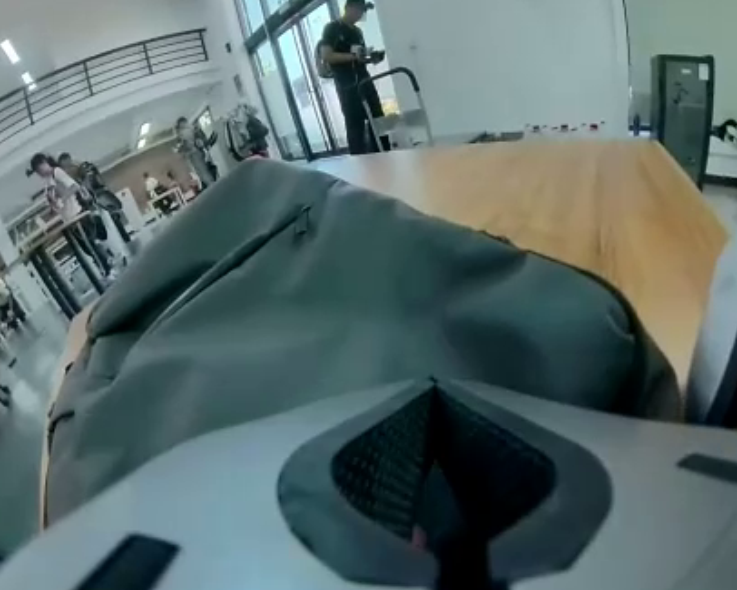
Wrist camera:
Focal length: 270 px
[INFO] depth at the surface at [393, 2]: 194.2 cm
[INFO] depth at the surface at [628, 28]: 89.1 cm
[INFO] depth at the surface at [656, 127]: 99.0 cm
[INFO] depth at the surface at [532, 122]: 197.5 cm
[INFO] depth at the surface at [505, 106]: 204.4 cm
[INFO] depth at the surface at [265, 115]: 484.6 cm
